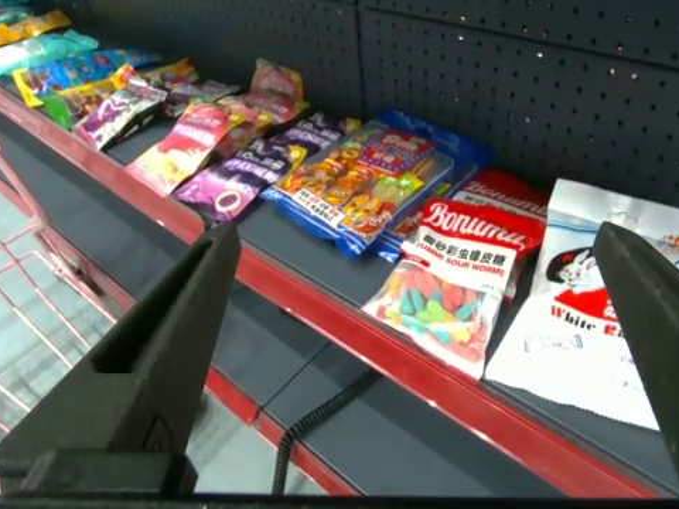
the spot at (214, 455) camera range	0.91 m.
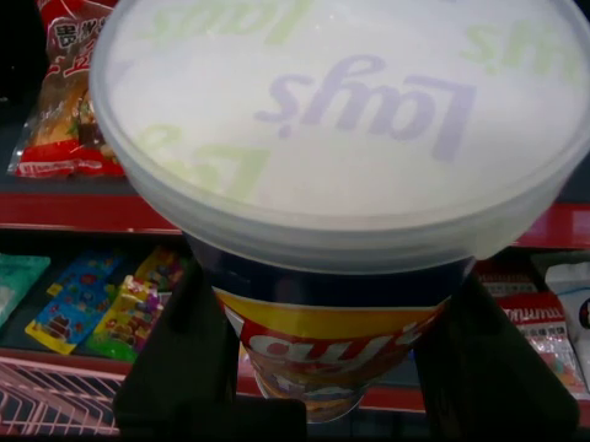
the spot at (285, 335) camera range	0.07 m.
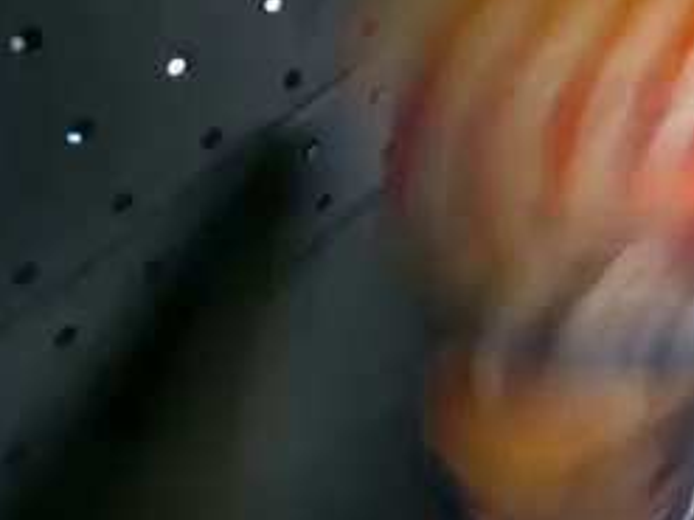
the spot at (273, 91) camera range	0.24 m.
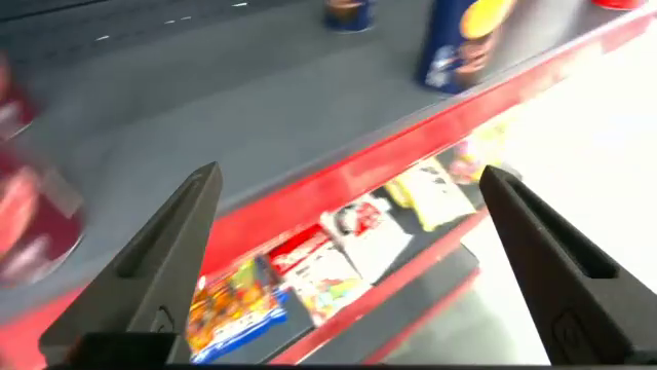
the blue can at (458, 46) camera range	0.31 m.
